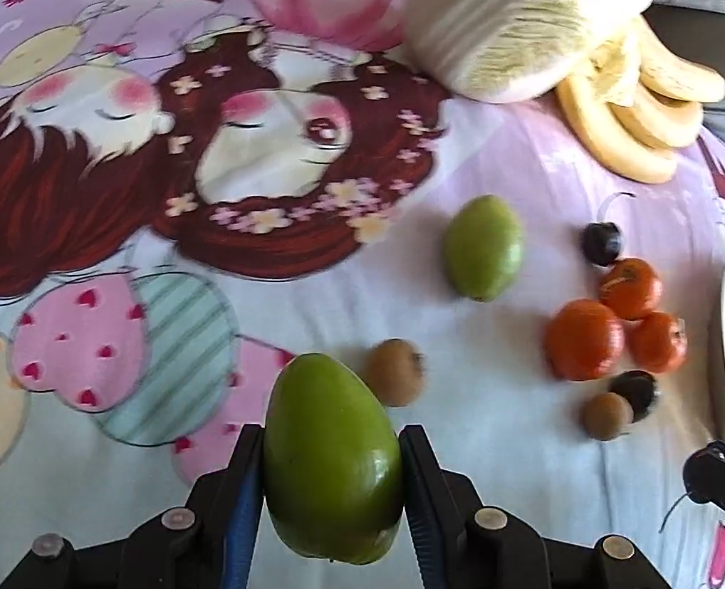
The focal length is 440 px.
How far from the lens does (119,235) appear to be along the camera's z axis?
17.3 cm

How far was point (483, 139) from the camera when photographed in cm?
25.6

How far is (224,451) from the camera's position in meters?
0.150

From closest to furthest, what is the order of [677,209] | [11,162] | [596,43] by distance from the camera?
[11,162] → [596,43] → [677,209]

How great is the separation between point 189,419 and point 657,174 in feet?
1.252

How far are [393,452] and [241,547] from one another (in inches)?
1.64

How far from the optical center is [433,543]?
0.237ft

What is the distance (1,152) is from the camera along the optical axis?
0.525ft

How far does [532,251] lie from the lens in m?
0.230

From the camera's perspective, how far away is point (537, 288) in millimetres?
221

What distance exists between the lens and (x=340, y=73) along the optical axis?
247mm

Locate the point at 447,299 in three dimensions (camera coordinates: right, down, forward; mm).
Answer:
(40, 2, 203)

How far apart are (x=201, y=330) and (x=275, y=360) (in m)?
0.033

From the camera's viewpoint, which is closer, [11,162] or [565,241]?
[11,162]

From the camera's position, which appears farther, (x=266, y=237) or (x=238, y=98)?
(x=238, y=98)

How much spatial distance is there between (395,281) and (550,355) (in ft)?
0.283

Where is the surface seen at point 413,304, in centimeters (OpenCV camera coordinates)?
(2.3, 0.4, 19.7)

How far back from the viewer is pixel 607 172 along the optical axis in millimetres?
290

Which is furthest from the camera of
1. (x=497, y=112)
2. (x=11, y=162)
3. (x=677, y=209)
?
(x=677, y=209)

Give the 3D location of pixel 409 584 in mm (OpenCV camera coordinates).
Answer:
(21, 114, 145)

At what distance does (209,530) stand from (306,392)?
0.042 metres

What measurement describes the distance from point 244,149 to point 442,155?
0.362 feet

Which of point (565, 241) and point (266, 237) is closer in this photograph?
point (266, 237)
